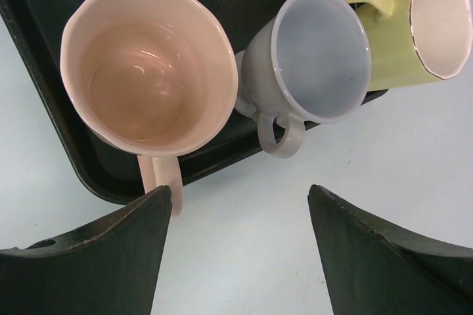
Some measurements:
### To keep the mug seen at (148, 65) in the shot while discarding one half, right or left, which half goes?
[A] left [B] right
[B] right

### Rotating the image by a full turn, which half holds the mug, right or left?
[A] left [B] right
[A] left

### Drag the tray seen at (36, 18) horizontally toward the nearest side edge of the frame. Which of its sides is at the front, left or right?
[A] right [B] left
[B] left

